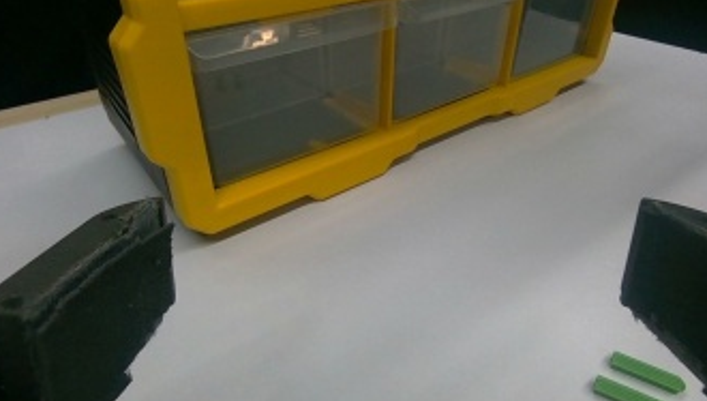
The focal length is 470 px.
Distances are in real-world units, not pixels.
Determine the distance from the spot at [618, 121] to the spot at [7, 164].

44.7cm.

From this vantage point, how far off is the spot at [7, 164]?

30.9cm.

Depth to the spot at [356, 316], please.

21.2cm.

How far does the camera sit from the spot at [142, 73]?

18.0cm.

